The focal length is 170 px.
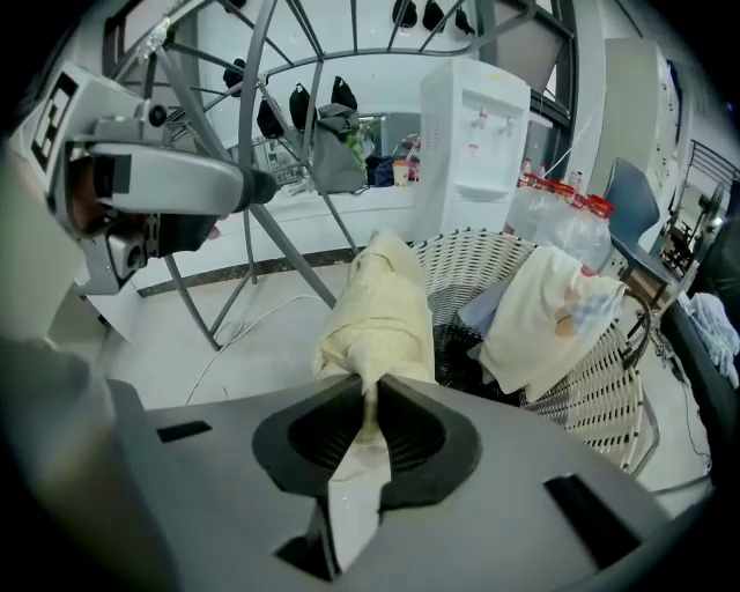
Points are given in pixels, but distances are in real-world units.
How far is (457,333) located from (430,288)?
8.17 inches

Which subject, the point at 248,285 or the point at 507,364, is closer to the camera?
the point at 507,364

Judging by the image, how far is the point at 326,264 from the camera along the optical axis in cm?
94.6

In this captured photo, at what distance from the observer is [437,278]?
36.0 cm

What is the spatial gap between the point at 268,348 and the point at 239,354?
12.7 cm

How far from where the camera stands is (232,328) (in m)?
0.64

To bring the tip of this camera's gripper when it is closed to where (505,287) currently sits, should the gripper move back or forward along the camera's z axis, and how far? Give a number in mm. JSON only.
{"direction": "forward", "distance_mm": 215}

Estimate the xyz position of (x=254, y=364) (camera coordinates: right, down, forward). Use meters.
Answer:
(-0.417, 0.272, 0.538)

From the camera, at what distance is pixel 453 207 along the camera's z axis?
0.53 m

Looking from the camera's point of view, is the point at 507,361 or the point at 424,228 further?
the point at 424,228

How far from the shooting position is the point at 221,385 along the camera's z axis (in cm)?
47.0

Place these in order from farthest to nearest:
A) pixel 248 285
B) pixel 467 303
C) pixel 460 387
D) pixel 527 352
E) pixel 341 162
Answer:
pixel 248 285
pixel 341 162
pixel 460 387
pixel 467 303
pixel 527 352

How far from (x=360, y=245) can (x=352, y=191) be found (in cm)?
27.2

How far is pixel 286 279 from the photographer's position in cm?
87.9

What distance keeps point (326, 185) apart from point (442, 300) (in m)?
0.67

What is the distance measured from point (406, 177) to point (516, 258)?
2.060 feet

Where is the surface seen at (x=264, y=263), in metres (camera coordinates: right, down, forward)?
(-0.596, -0.148, 0.890)

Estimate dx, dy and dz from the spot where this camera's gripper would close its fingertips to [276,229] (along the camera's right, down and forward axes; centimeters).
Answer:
(-16.8, -16.5, 18.9)

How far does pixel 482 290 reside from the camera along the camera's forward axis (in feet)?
1.25

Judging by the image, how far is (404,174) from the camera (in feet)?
2.31

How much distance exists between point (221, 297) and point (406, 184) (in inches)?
44.36

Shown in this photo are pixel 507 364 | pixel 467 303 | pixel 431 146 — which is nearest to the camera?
pixel 507 364

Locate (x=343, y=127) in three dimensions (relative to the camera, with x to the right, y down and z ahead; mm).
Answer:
(-115, -697, 592)

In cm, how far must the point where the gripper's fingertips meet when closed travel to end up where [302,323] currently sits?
63.4

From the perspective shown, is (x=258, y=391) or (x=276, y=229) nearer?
(x=276, y=229)

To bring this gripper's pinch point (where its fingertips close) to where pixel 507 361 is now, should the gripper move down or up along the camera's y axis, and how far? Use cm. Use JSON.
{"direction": "down", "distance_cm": 10.8}

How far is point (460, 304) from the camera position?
0.42m
